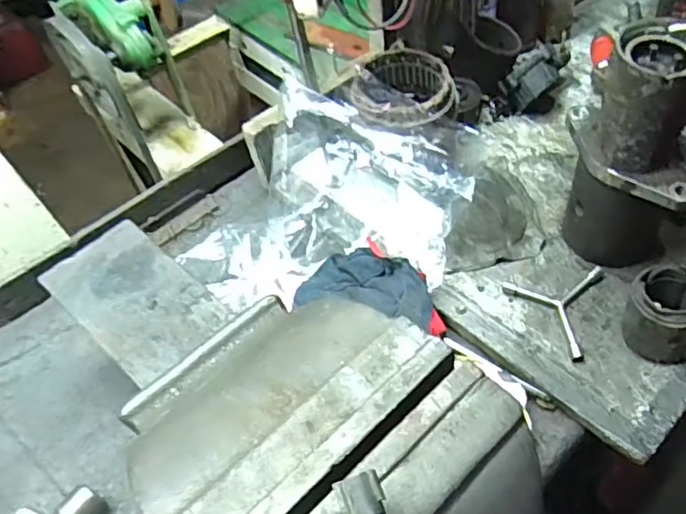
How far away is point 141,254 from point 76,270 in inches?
2.34

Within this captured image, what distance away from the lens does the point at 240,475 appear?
0.335 m

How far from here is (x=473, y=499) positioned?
1.011 feet

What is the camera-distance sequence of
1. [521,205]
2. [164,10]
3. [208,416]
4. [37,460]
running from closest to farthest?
1. [208,416]
2. [37,460]
3. [521,205]
4. [164,10]

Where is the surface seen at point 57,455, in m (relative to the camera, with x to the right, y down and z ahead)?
(-0.294, 0.215, 0.667)

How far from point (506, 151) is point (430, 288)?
256 millimetres

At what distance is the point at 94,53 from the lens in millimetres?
873

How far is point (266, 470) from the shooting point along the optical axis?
1.091ft

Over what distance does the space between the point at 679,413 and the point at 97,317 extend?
571mm

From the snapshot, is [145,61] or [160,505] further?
[145,61]

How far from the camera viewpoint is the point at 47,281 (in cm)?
61.2

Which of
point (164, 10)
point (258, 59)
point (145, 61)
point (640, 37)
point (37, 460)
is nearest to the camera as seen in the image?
point (640, 37)

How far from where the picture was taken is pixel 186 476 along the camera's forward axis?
351 millimetres

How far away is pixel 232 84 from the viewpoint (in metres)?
1.665

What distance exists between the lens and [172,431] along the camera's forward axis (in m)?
0.386

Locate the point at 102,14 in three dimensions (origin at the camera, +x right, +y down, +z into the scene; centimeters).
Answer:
(-30.6, -31.4, 91.4)

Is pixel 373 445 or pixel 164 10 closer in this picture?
pixel 373 445

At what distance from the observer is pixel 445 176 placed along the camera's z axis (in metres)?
0.693

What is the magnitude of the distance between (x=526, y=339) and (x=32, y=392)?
55.6 cm

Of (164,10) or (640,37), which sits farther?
(164,10)

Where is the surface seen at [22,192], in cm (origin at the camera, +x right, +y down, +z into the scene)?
(-38.9, -7.2, 84.7)

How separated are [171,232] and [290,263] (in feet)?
0.596

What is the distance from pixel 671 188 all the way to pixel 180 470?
492 millimetres
